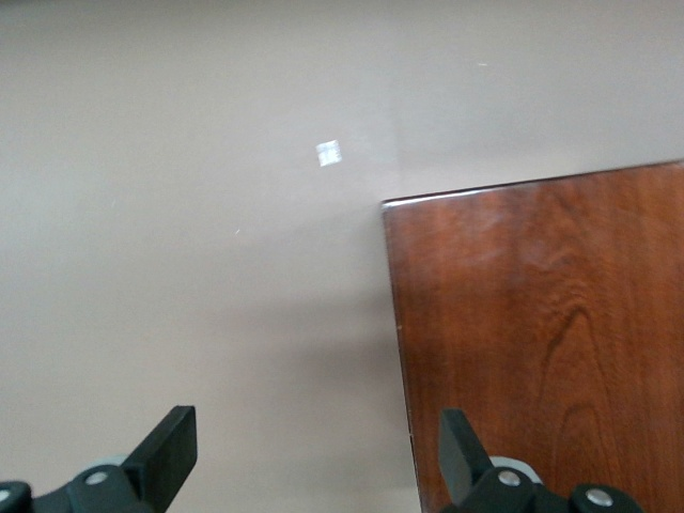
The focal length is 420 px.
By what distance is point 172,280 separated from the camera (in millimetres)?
590

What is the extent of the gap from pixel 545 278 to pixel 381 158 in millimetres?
278

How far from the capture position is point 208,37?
0.543 meters

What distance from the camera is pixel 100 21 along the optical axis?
549 millimetres

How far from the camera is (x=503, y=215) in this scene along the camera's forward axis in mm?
348

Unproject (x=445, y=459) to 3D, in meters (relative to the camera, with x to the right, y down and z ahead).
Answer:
(0.034, 0.068, 0.141)

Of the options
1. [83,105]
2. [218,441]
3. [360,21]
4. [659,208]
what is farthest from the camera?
[218,441]

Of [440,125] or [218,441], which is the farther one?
[218,441]

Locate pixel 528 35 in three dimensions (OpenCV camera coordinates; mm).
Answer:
(232, -285, 519)

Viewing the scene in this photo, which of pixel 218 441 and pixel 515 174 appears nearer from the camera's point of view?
pixel 515 174

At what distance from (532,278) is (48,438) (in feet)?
2.396

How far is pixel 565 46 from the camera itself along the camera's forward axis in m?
0.519

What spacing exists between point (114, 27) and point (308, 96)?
27.6 cm

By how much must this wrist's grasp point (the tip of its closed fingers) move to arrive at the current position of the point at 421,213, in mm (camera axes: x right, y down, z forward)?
(75, -103, 188)

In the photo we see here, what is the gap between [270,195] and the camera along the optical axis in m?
0.566

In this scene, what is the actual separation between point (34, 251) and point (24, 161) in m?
0.128

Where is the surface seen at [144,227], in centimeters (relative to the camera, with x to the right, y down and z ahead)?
(-28.3, -4.8, 58.2)

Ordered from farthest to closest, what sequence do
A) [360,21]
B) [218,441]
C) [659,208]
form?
1. [218,441]
2. [360,21]
3. [659,208]

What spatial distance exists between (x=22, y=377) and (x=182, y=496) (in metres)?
0.303

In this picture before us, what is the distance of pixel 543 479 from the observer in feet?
1.234

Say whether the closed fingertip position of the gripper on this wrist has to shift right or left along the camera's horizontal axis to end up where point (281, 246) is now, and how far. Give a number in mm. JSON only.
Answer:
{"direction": "left", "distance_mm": 78}

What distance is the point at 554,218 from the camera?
1.136 feet

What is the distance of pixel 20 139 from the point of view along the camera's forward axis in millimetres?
577

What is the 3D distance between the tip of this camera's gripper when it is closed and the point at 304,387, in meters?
0.455

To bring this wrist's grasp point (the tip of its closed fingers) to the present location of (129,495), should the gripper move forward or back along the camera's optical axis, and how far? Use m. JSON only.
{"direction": "back", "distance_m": 0.062}

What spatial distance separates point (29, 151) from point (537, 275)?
670 mm

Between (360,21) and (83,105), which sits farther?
(83,105)
